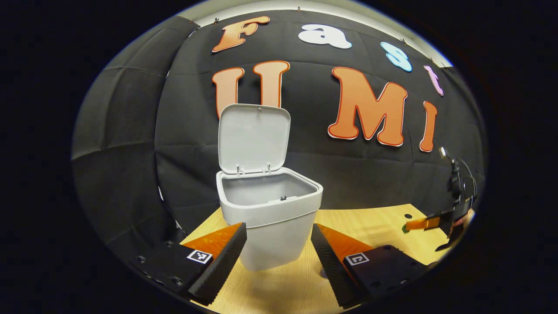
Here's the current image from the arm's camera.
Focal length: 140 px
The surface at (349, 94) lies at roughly 42cm from the camera.
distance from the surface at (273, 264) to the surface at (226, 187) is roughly 31cm
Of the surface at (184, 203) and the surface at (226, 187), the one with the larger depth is the surface at (184, 203).
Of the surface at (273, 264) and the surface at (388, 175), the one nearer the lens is the surface at (273, 264).
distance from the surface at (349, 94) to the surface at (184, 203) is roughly 100cm
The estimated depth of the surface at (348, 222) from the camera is 53cm.
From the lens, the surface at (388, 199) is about 56cm away.
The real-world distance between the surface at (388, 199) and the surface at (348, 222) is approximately 29cm.
